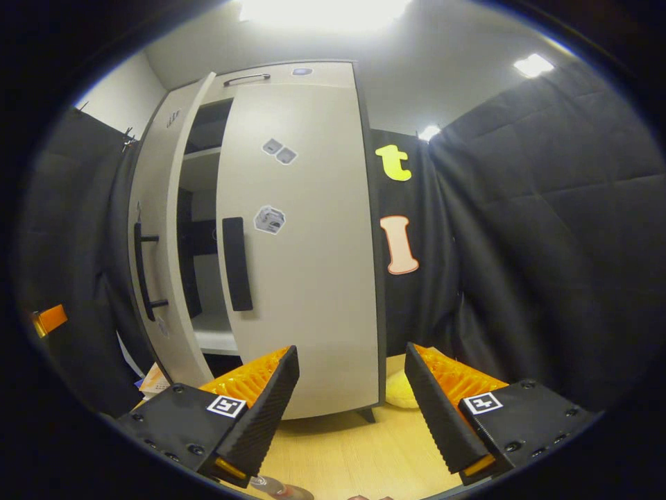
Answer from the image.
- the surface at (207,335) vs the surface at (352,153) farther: The surface at (207,335)
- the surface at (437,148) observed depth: 104.6 cm
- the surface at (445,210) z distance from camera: 104.3 cm
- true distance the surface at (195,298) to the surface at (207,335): 26.6 cm
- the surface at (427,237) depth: 103.9 cm
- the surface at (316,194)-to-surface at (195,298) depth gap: 27.7 cm
